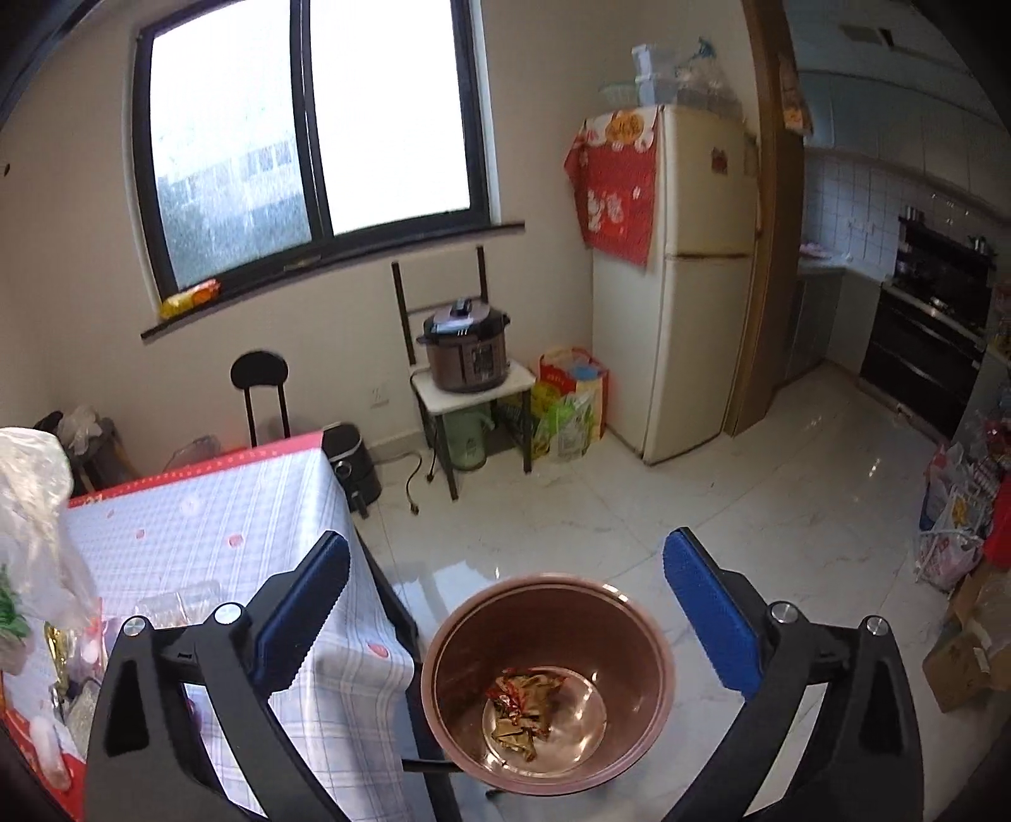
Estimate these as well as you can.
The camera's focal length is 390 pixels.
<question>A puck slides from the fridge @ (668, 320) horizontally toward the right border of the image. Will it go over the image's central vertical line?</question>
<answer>No.</answer>
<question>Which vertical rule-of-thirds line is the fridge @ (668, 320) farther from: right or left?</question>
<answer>Left.</answer>
